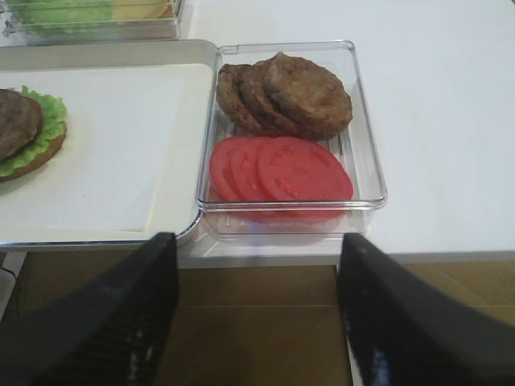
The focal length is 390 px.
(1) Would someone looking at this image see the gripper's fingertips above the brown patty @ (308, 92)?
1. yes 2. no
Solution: 2
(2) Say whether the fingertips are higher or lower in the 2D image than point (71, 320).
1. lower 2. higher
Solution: 2
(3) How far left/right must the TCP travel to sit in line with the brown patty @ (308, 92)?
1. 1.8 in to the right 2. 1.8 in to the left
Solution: 1
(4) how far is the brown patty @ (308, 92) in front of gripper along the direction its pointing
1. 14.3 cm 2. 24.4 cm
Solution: 2
